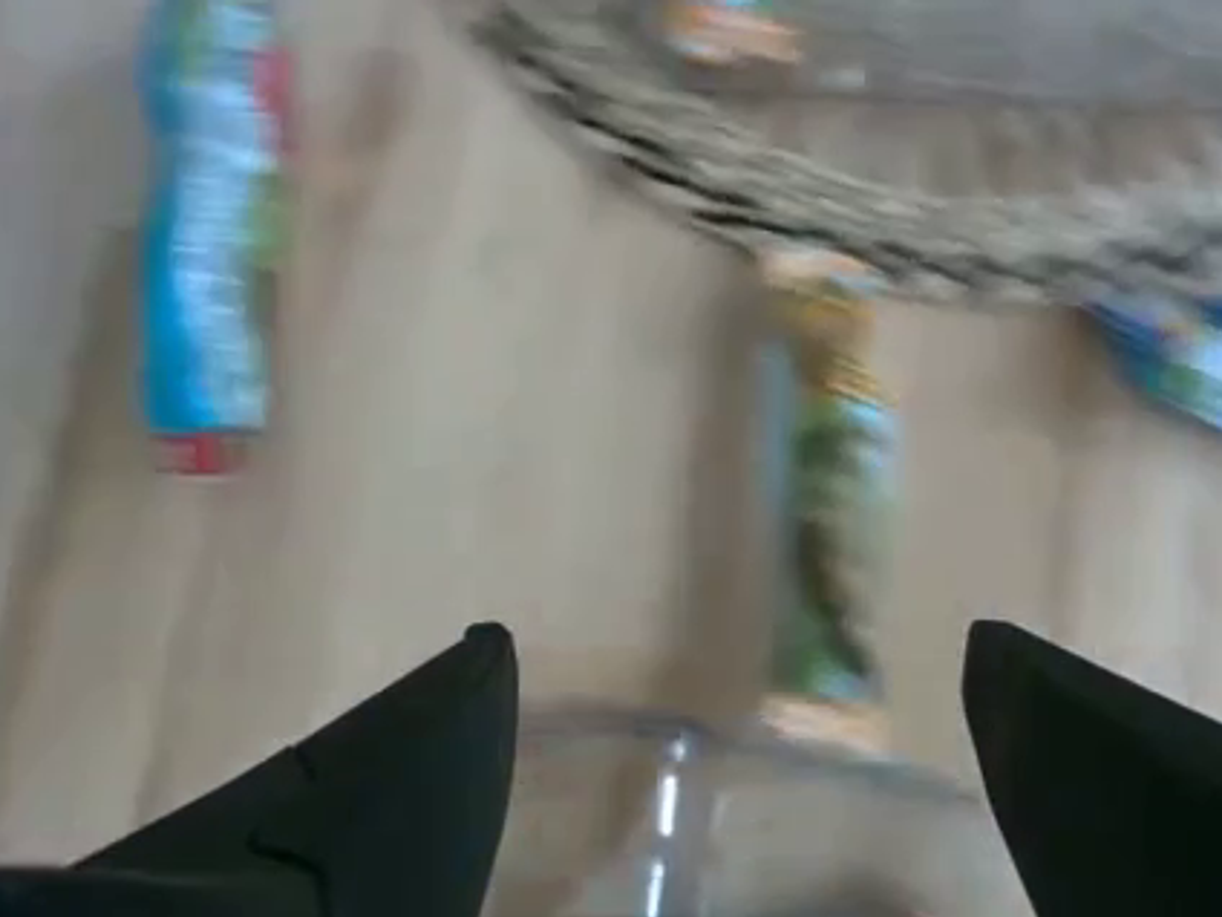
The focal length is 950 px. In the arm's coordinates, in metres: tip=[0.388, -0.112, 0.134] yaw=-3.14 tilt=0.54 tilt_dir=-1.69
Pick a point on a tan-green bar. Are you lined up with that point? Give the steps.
Tan-green bar: pixel (822, 514)
Where the gripper would land: (674, 678)
Offset right in the image ≈ 0.036 m
Offset up in the image ≈ 0.041 m
Image right, in the arm's axes = (cos(yaw), sin(yaw)) = (cos(-3.14), sin(-3.14)) = (-1.000, -0.002)
Image up, in the arm's axes = (-sin(yaw), cos(yaw)) = (0.002, -1.000)
Move = offset right * image right + offset up * image up = 0.036 * (-1.000, -0.002) + 0.041 * (0.002, -1.000) = (-0.036, -0.041) m
Target = tip + move = (0.388, -0.112) + (-0.036, -0.041) = (0.352, -0.153) m
Distance to move = sqrt((-0.036)^2 + (-0.041)^2) = 0.055 m
Lined up (within 0.02 m)? 0.055 >= 0.02, so no
